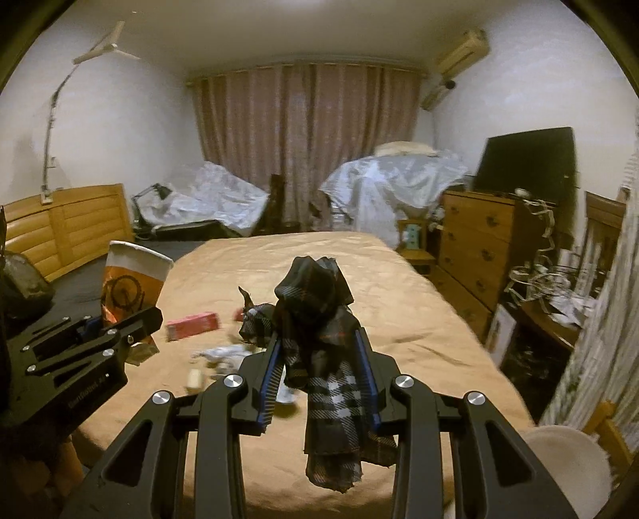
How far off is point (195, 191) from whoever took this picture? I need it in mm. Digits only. 2101
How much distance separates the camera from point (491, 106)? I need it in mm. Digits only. 1235
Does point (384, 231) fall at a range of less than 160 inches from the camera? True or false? True.
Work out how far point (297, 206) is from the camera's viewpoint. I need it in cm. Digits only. 259.0
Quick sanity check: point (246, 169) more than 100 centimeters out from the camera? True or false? True.
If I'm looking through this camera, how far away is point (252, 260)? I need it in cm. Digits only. 108.4
